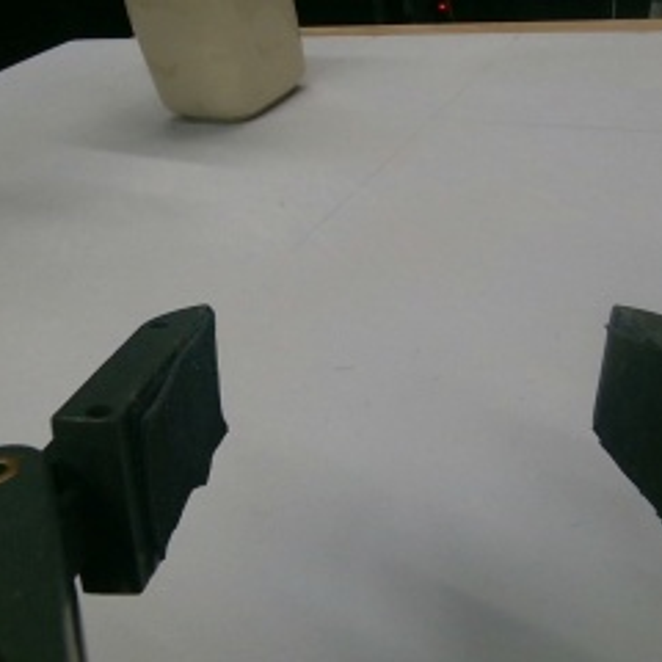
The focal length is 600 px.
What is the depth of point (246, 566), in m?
0.14
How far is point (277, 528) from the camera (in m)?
0.15
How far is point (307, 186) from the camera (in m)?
0.29
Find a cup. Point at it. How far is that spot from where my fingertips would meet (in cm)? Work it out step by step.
Where the fingertips would meet: pixel (407, 365), depth ≈ 11.2 cm
Cup: pixel (219, 53), depth ≈ 34.0 cm
Forward = object depth - fingertip depth = 34.0 - 11.2 = 22.8 cm
Right of the fingertips ≈ -8.9 cm
Down from the fingertips ≈ -16.4 cm
Total distance = √(forward² + right² + down²) = √(22.8² + (-8.9)² + (-16.4)²) = 29.5 cm
